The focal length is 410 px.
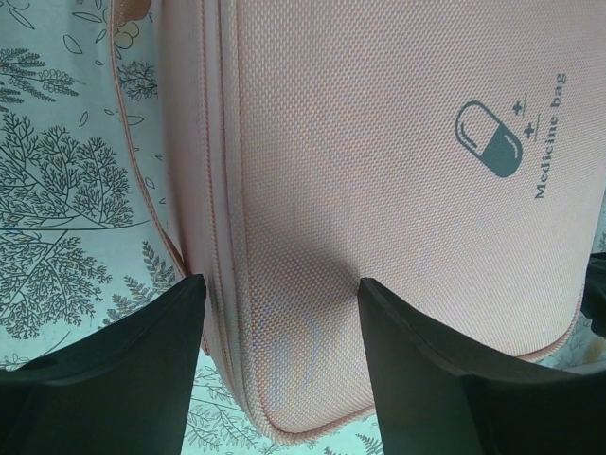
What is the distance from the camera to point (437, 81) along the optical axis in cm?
14.8

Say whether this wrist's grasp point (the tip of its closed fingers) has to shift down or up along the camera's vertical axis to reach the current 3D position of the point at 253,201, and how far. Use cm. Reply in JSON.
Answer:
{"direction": "up", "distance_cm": 2.8}

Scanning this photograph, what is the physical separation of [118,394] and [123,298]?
0.518 ft

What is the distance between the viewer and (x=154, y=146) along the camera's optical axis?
0.665 feet

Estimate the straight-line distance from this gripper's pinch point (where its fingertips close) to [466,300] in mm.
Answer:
91

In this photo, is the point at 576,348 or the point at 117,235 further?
the point at 576,348

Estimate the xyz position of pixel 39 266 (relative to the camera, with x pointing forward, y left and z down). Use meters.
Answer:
(0.191, 0.128, 0.019)

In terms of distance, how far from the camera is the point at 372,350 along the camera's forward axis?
0.400ft

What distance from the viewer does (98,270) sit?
0.672 feet

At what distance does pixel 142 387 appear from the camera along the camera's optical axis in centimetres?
8.1

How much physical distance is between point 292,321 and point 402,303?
4.5cm

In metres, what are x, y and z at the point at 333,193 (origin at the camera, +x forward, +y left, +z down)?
(0.138, -0.010, -0.011)

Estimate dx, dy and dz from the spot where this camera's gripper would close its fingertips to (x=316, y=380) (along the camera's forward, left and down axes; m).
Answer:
(0.007, -0.013, 0.038)

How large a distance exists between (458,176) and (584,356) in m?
0.450

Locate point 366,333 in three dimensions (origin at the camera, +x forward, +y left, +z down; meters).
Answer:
(0.130, -0.020, 0.034)

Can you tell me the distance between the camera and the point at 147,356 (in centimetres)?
8.5

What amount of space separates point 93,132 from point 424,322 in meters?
0.171

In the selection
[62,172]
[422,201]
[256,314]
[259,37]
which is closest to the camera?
[259,37]

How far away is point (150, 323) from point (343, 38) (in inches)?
3.91

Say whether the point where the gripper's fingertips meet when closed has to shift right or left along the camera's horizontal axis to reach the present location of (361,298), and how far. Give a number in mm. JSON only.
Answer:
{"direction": "right", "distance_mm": 27}

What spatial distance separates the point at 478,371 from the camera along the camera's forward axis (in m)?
0.067

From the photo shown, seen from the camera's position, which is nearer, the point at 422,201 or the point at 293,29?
the point at 293,29

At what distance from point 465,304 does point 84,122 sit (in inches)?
7.68

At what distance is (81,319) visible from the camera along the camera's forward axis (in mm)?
207

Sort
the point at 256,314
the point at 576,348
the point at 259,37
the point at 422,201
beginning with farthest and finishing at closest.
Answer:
the point at 576,348 → the point at 422,201 → the point at 256,314 → the point at 259,37

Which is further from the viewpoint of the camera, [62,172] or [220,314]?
[62,172]

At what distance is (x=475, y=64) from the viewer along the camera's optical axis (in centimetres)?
15.4
